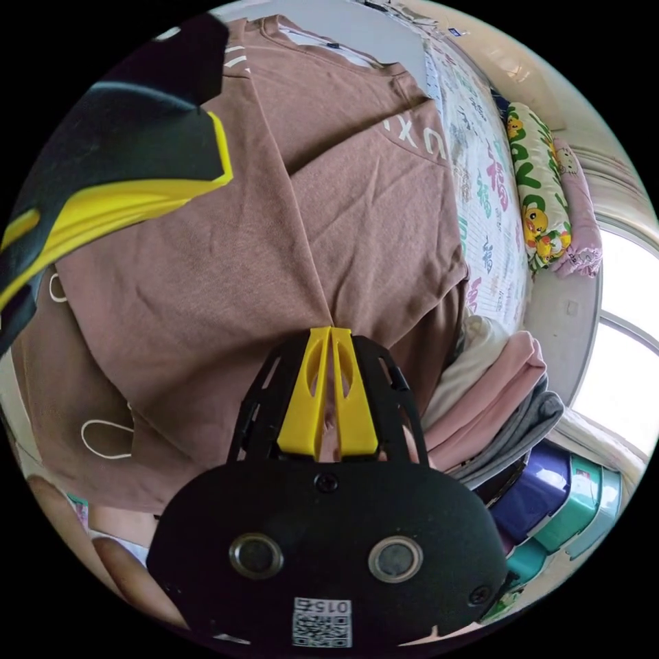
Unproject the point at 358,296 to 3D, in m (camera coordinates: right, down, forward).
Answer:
(0.023, -0.034, 0.160)

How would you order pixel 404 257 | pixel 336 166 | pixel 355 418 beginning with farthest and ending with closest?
1. pixel 404 257
2. pixel 336 166
3. pixel 355 418

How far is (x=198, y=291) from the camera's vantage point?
0.102m

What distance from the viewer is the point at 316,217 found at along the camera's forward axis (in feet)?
0.411

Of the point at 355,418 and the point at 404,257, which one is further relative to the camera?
the point at 404,257

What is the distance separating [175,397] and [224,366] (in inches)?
1.83

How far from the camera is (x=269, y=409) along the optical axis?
7.0cm

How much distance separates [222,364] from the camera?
0.405 ft

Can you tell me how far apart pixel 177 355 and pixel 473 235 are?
1.394 feet

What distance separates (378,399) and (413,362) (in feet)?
0.585

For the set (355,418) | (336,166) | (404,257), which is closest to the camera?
(355,418)

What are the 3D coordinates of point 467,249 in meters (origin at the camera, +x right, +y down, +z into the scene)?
(0.224, -0.141, 0.251)

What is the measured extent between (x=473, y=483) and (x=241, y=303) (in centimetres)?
33.3

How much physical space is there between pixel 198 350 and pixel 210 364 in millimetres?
13

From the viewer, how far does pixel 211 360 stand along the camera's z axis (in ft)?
0.390

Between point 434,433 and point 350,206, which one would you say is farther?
point 434,433

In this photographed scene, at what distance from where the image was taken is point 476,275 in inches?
11.27

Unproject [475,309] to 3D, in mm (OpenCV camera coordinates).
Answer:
(282, -52, 313)

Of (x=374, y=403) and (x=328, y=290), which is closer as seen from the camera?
(x=374, y=403)

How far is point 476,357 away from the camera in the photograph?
0.190m

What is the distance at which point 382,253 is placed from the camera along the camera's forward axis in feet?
0.521

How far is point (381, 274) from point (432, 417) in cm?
20.6

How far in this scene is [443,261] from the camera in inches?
7.64
